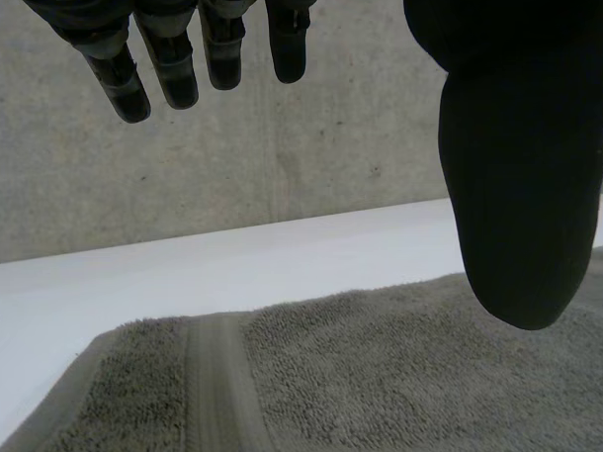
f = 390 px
Which one is closer up, the spot at pixel <78, 304> or the spot at pixel <433, 154>?
Answer: The spot at pixel <78, 304>
Which one is closer up, the spot at pixel <275, 215> or the spot at pixel <52, 209>?
Answer: The spot at pixel <52, 209>
Which one is closer up, the spot at pixel <404, 69> or the spot at pixel <95, 264>?
Answer: The spot at pixel <95, 264>
